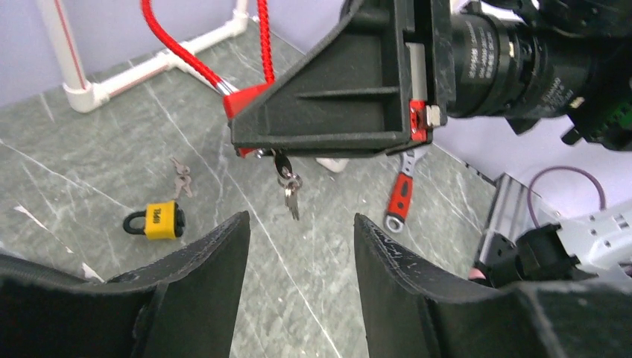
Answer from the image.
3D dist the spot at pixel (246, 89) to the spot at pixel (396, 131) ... 7 centimeters.
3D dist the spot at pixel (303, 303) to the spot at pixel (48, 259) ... 31 centimeters.
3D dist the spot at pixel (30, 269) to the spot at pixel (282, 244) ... 28 centimeters.
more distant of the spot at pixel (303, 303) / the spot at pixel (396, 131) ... The spot at pixel (303, 303).
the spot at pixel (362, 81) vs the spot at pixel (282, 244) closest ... The spot at pixel (362, 81).
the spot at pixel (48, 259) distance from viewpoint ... 37 centimeters.
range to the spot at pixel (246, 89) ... 15 centimeters.
